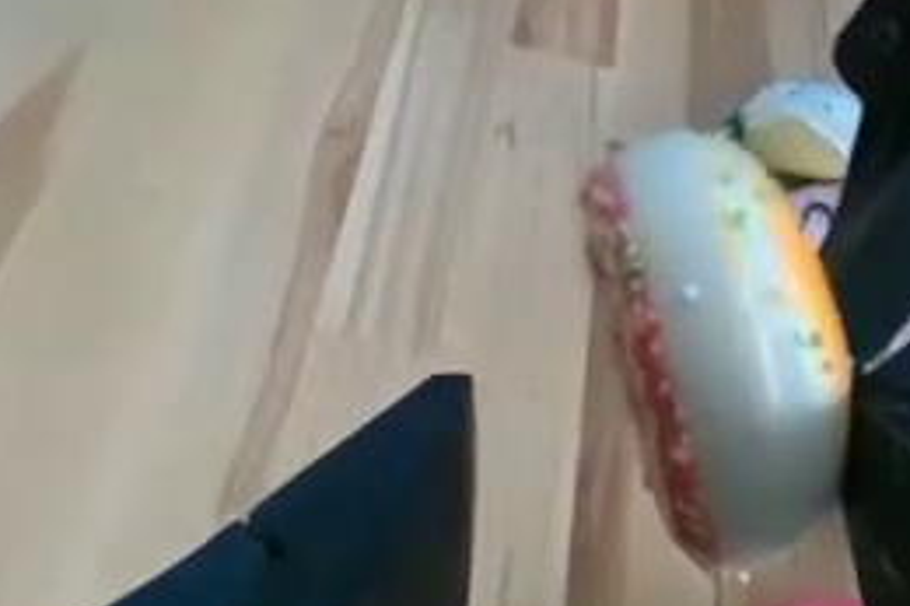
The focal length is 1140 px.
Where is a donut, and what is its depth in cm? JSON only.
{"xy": [726, 334], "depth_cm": 10.2}
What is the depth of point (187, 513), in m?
0.307
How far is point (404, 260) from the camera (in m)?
0.380
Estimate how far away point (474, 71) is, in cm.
44.7
